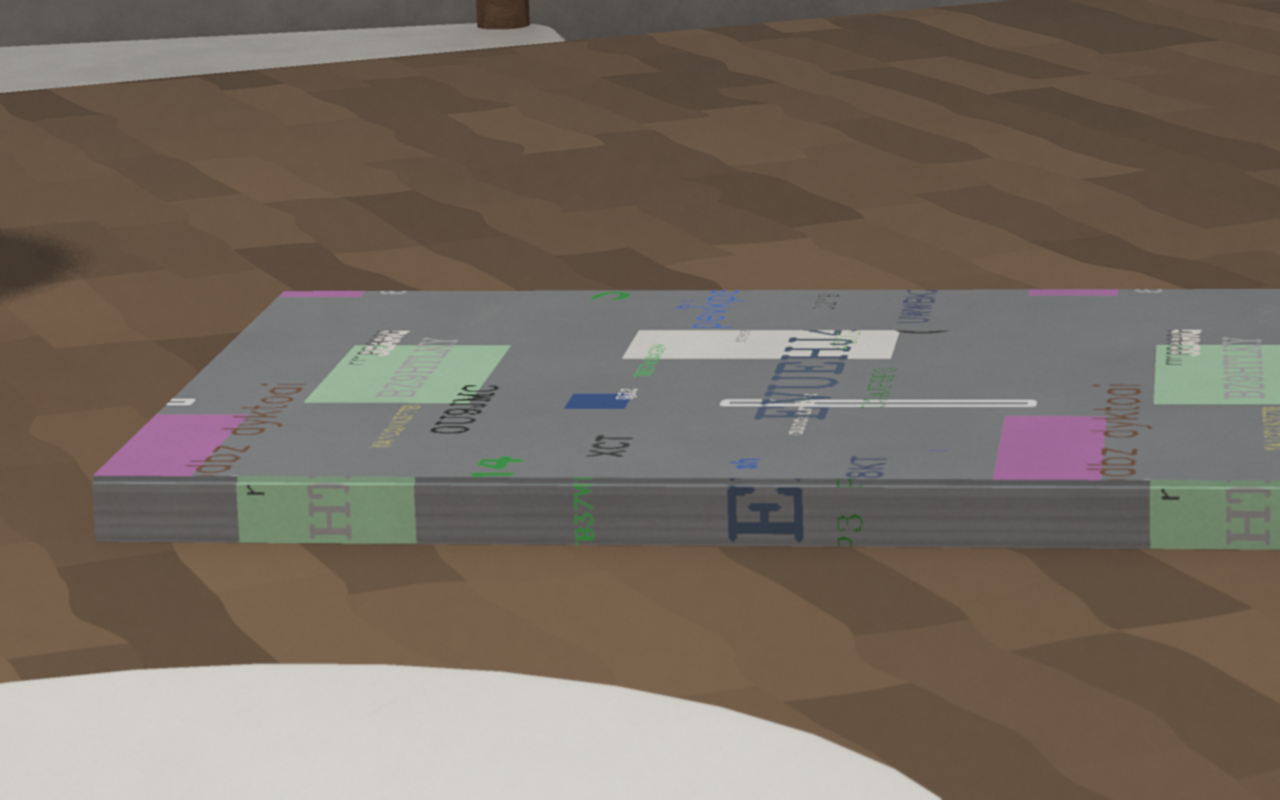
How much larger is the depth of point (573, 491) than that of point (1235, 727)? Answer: 89 millimetres
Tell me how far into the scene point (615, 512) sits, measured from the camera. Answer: 589 millimetres
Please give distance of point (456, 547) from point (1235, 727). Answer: 139 millimetres
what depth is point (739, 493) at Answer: 585 millimetres
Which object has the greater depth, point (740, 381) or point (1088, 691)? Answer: point (740, 381)
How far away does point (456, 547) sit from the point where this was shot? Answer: 592 millimetres
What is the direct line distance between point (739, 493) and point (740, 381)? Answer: 62 millimetres
